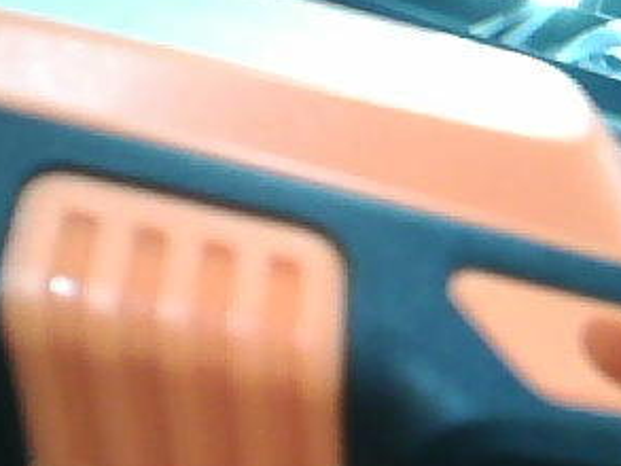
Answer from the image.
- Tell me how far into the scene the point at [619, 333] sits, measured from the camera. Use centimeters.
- Roughly 6.3 centimeters.
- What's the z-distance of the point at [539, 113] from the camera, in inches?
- About 3.1 inches.
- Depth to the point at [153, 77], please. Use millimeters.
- Estimated at 71 millimeters.
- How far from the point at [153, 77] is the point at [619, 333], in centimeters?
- It comes to 3.4 centimeters.
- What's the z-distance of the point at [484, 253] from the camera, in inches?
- Close to 2.5 inches.
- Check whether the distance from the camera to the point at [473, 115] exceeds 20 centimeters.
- no
